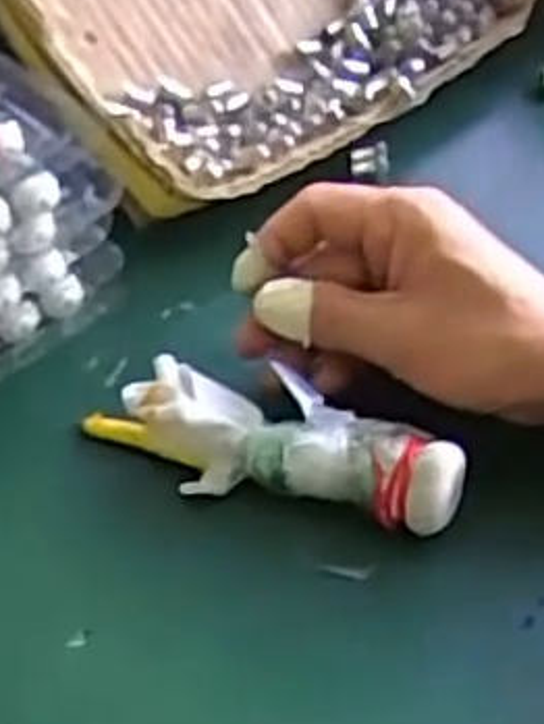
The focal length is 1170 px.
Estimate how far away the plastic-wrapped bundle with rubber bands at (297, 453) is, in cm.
45.5
